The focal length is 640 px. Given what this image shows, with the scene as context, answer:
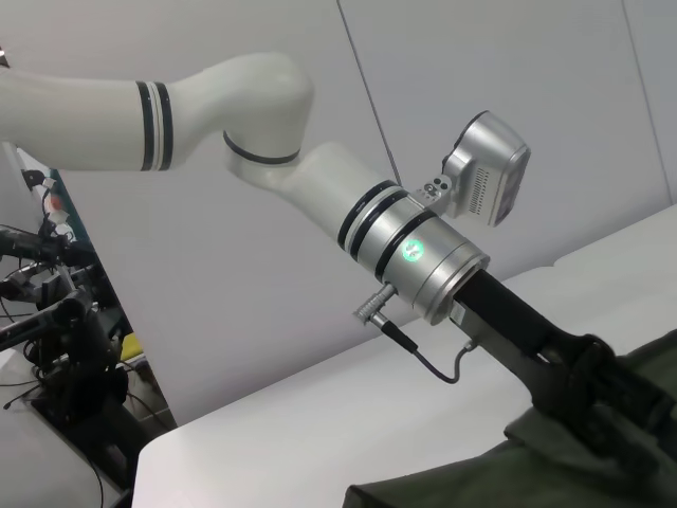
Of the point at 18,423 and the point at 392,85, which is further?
the point at 18,423

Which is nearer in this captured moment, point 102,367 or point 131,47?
point 131,47

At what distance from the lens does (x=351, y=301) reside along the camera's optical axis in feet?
2.906

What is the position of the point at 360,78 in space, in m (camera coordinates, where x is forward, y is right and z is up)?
(0.827, 0.019, 0.228)

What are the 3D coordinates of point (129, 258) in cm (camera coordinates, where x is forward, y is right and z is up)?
(81.1, -27.1, -0.4)

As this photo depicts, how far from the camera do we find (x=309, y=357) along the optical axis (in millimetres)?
884

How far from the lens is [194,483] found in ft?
2.184

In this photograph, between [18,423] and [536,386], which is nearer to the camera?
[536,386]

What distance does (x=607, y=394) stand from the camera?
419 millimetres

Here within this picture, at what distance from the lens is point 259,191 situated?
828 mm

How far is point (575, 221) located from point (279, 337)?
457mm

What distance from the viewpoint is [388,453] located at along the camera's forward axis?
0.581 m

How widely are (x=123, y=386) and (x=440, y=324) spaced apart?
1.273m

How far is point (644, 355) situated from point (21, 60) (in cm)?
72.4

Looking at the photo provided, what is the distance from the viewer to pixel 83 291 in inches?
62.99

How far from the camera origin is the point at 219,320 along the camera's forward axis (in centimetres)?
84.9

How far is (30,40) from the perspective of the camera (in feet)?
2.421

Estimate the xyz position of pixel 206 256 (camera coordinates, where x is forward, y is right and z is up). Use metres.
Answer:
(0.829, -0.179, -0.001)

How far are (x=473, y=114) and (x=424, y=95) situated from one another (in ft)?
0.244

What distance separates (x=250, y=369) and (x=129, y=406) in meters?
1.263

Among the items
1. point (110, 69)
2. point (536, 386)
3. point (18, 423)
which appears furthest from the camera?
point (18, 423)

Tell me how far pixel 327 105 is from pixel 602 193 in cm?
42.2

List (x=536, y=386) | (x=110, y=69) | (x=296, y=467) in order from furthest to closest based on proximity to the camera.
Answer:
(x=110, y=69)
(x=296, y=467)
(x=536, y=386)
